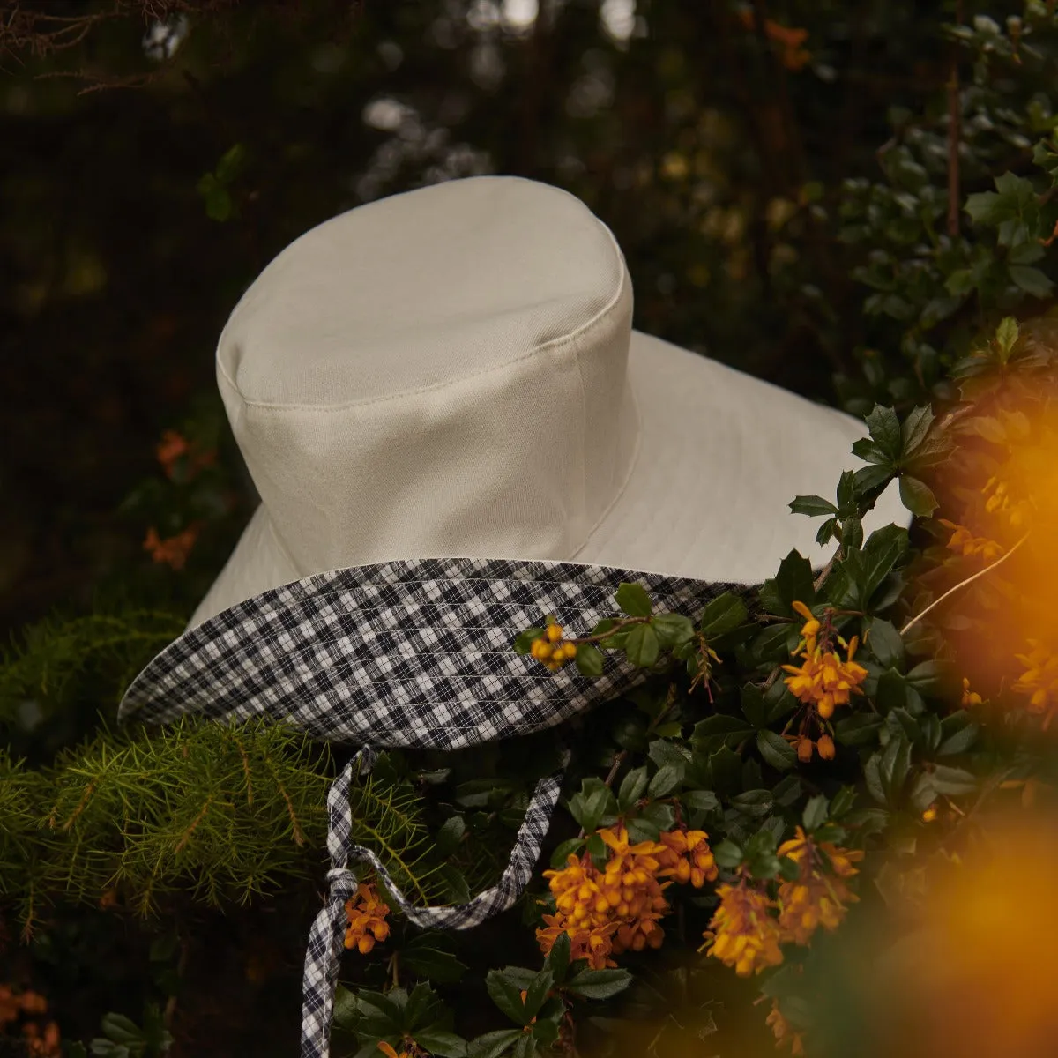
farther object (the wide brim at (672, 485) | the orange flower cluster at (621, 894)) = The wide brim
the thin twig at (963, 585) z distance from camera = 695 mm
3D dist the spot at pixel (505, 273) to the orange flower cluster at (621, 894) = 290 mm
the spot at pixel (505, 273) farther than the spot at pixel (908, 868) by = 147 mm
